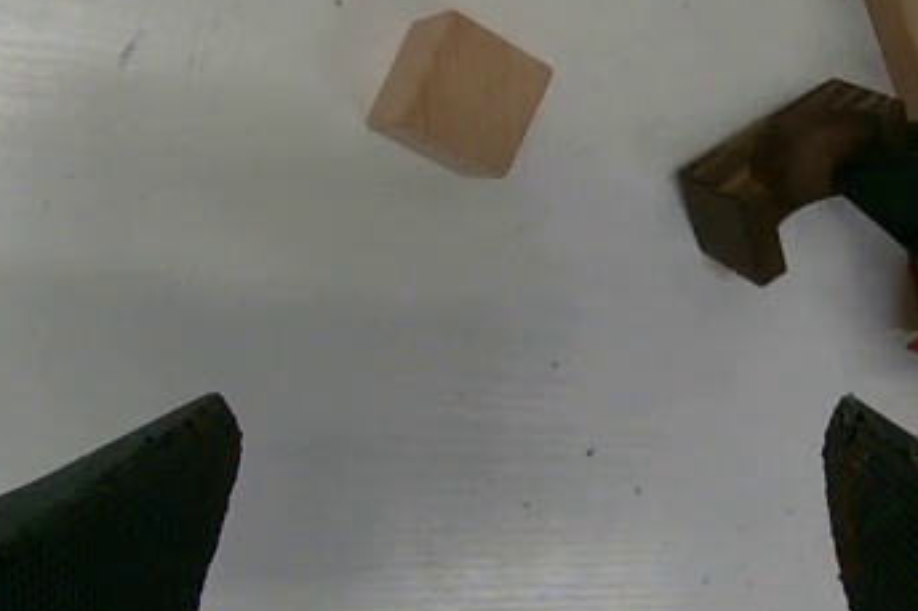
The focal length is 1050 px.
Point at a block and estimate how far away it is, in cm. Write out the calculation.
Position in the image: (463, 92)
Opposite edges: (396, 61), (527, 126)
Size in the image = √((527 − 396)² + (126 − 61)²) = 146 px
Actual size ≈ 3.6 cm
Depth = focal length × actual size / size in the image = 1050 × 3.6 / 146 = 25.9 cm
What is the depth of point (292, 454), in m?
0.267
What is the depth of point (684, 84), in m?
0.303
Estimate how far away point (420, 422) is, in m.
0.281
